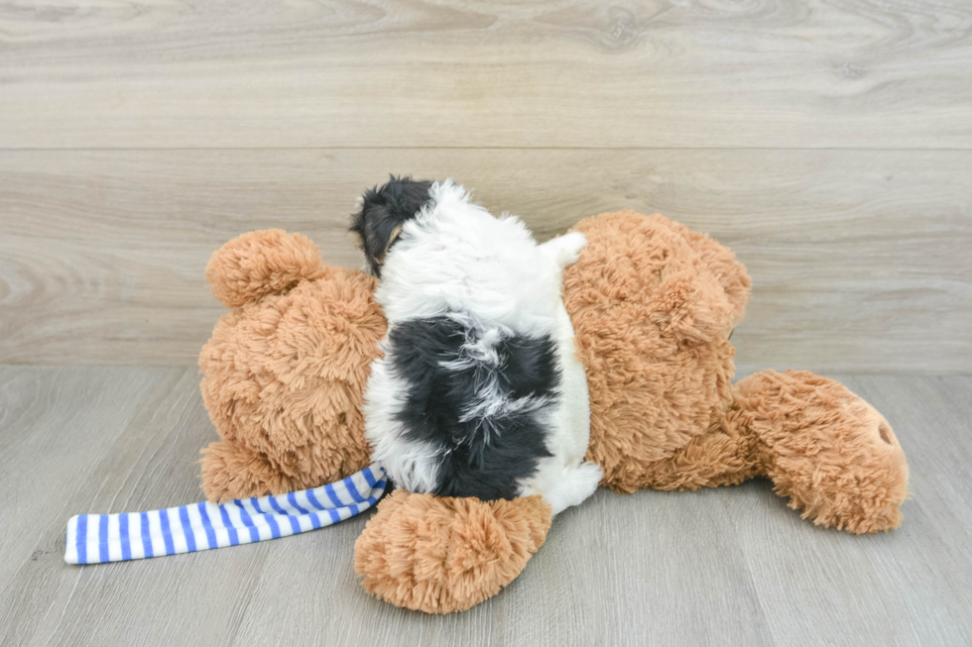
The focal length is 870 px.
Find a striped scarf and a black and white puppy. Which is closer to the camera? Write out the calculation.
Striped scarf: at (219, 522), depth ≈ 59.0 cm
Black and white puppy: at (473, 350), depth ≈ 52.2 cm
Comparison: 52.2 < 59.0
Closer to the camera: black and white puppy
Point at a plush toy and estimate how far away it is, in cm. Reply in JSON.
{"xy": [631, 379], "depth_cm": 57.2}
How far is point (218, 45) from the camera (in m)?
0.668
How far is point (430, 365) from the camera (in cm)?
52.3
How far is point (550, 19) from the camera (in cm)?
64.8
